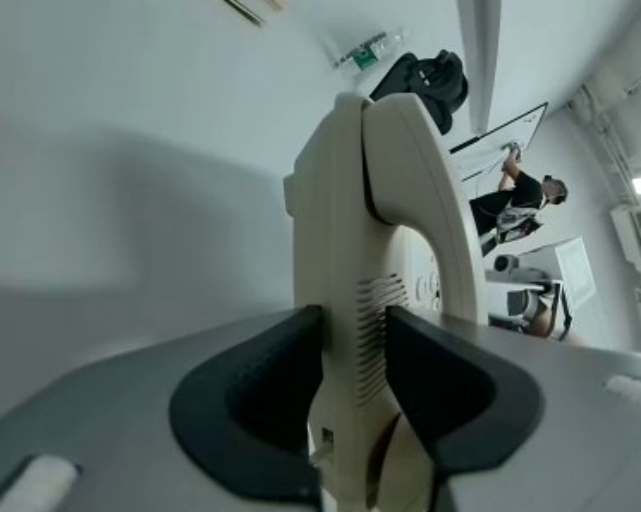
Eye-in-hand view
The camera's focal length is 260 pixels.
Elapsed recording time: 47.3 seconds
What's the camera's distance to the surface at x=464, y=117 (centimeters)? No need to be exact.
approx. 220 cm
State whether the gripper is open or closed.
The gripper is partly open, with a cream-coloured object between its fingers.
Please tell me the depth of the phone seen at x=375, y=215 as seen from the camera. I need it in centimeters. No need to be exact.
approx. 10 cm
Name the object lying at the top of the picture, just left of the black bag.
It is a clear plastic bottle with a green and white label.
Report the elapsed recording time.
47.3 seconds
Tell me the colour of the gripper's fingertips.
Black
